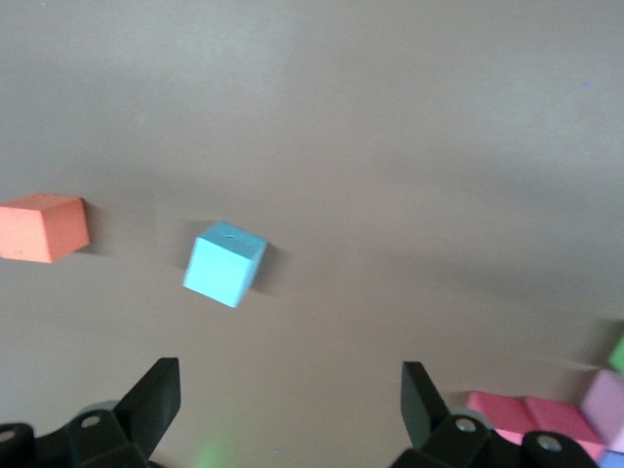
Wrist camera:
<question>how far forward along the gripper's pointing direction is the loose light blue block at (x=224, y=264) relative to the finger tips
Use metres. Tell me briefly.</question>
<answer>Approximately 0.223 meters.</answer>
<question>Can you see if the loose light blue block at (x=224, y=264) is left of the fingertips? Yes or no?</question>
<answer>yes</answer>
<question>wrist cam says up or down from the gripper axis for the loose light blue block at (x=224, y=264)? Tell me briefly.</question>
<answer>Up, in its own frame.</answer>
